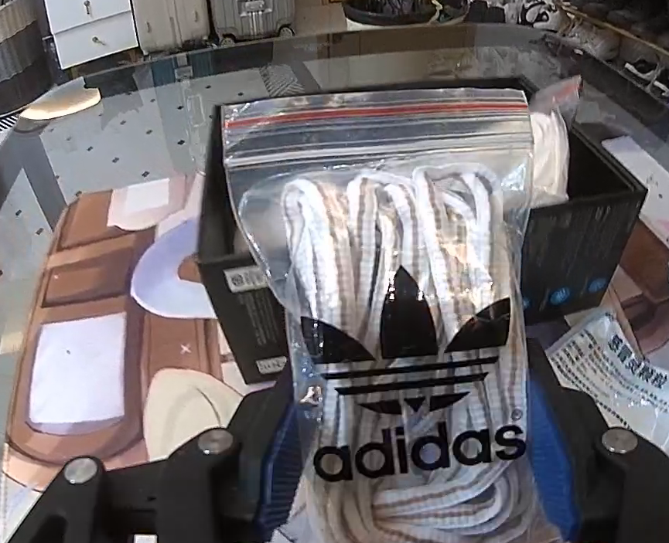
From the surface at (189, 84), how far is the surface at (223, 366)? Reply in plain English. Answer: That's roughly 34.7cm.
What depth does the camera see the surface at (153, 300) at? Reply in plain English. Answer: Maybe 23.8cm.
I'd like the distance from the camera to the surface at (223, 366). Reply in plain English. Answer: Estimated at 20.8cm.
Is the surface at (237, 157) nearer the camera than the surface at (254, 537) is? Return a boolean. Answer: False
